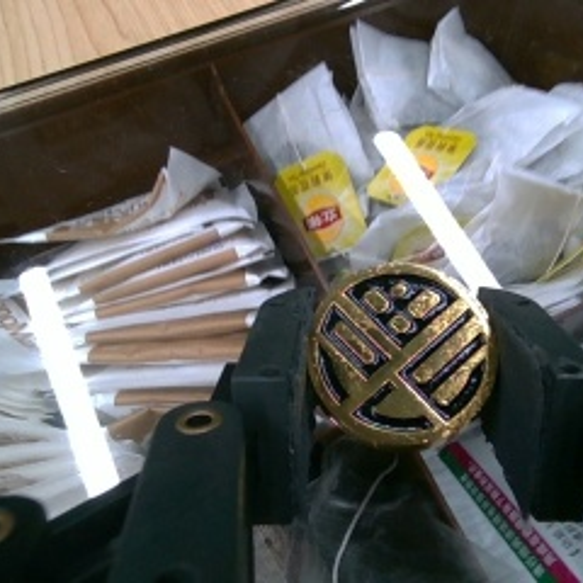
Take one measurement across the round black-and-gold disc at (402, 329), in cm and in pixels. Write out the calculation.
True size ≈ 3.1 cm
Edges: (402, 265), (402, 445)
Size in pixels = 445 − 265 = 180 px
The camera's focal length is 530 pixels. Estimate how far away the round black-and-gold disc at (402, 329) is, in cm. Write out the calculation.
Depth = focal length × true size ÷ size in pixels = 530 × 3.1 ÷ 180 = 9.1 cm
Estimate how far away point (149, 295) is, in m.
0.150
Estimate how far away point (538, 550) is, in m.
0.115
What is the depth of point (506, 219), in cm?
15.0
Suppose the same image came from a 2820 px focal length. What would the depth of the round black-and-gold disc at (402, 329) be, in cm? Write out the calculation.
Depth = focal length × true size ÷ size in pixels = 2820 × 3.1 ÷ 180 = 48.6 cm
